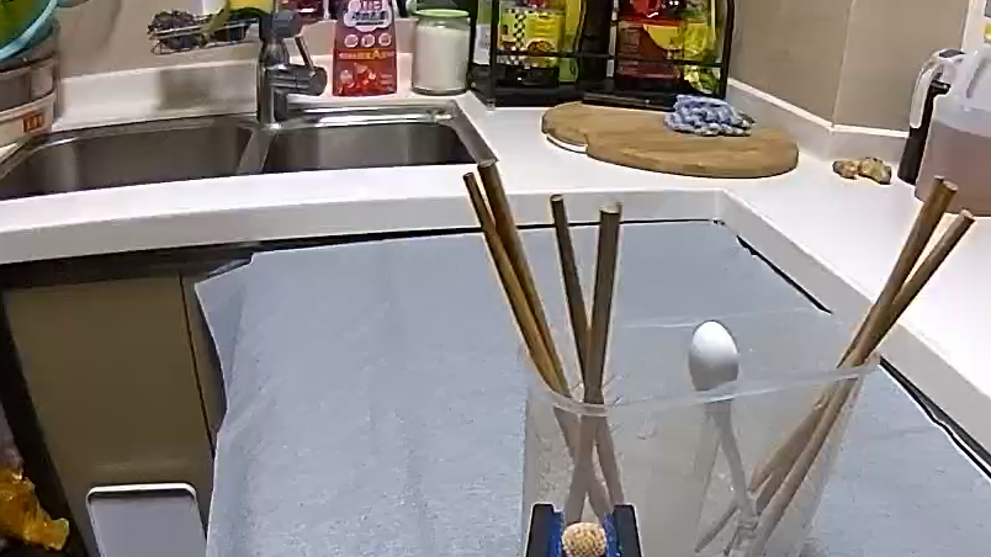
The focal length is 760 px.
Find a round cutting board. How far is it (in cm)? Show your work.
Pixel: (635, 138)
Opposite edges: (542, 125), (796, 161)
Apparent span = √((796 - 542)² + (161 - 125)²) = 257 px
Real span ≈ 33.4 cm
Distance from the camera = focal length × real span / apparent span = 760 × 33.4 / 257 = 98.8 cm
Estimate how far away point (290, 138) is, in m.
1.012
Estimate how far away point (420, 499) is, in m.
0.429
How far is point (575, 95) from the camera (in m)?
1.139
